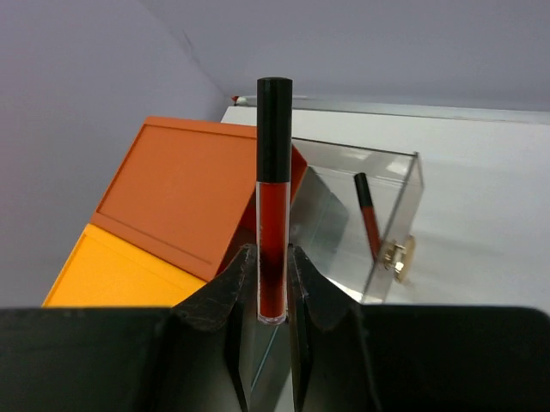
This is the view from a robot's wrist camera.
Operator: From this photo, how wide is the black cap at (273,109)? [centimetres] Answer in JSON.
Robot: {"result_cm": 1.2}
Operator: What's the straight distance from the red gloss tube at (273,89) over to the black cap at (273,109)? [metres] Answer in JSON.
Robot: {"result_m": 0.007}
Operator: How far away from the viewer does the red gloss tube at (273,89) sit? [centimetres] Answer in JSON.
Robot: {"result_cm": 11.5}
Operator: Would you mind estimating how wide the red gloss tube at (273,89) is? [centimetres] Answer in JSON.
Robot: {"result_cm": 1.3}
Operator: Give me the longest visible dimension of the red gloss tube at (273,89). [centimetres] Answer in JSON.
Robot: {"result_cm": 9.9}
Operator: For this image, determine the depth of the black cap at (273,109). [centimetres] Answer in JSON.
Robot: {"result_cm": 11.7}
